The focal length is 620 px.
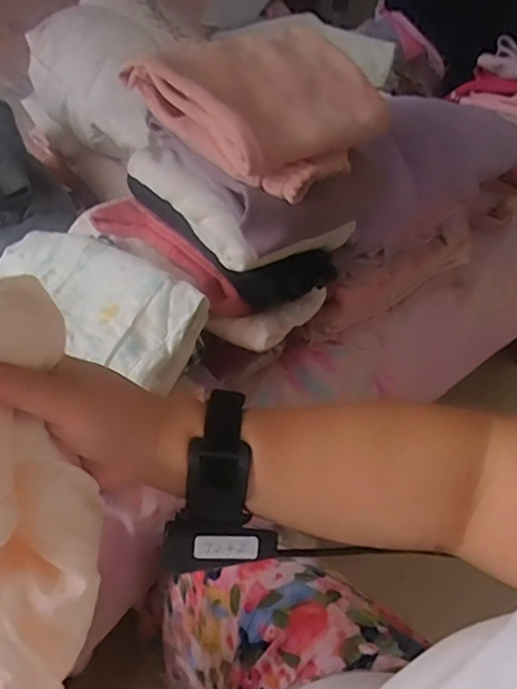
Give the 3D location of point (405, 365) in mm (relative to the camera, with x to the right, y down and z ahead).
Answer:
(216, 33, 936)

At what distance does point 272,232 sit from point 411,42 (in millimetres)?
804

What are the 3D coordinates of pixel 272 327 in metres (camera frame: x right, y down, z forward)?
(0.014, -0.018, 0.669)

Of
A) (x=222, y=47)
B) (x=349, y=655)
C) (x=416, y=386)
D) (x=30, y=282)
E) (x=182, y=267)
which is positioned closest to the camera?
(x=30, y=282)

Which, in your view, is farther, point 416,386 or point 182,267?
point 416,386

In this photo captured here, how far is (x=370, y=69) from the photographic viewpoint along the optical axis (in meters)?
1.125

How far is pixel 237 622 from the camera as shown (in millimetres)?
537

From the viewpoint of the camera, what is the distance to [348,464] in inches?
13.70

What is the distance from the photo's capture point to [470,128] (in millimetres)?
898

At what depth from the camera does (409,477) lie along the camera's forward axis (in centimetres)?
34.9

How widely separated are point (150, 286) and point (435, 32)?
2.468 meters

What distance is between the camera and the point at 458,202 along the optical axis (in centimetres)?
91.6

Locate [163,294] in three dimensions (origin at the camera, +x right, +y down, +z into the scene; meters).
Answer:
(-0.094, -0.048, 0.603)

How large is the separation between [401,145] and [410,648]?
0.564 meters

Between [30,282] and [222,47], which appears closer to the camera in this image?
[30,282]

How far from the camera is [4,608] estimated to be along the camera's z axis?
1.031 ft

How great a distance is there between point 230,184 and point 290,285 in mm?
130

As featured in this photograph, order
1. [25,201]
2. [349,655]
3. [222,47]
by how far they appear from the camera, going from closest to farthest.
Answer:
[349,655] < [222,47] < [25,201]

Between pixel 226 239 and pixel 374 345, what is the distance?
349 millimetres

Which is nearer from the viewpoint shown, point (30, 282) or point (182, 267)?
point (30, 282)

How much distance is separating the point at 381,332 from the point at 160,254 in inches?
14.06

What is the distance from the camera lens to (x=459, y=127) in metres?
0.886

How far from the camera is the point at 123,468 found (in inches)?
13.47
